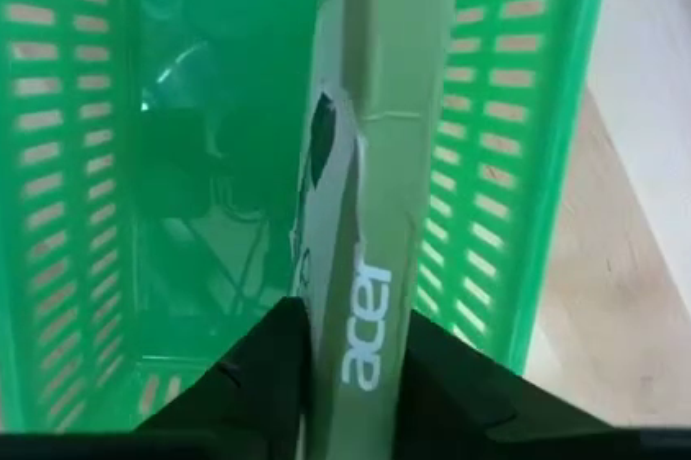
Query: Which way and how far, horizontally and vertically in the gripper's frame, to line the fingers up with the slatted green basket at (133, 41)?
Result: Left by 5.5 centimeters / up by 5.4 centimeters
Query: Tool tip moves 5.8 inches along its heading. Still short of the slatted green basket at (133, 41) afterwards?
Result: No
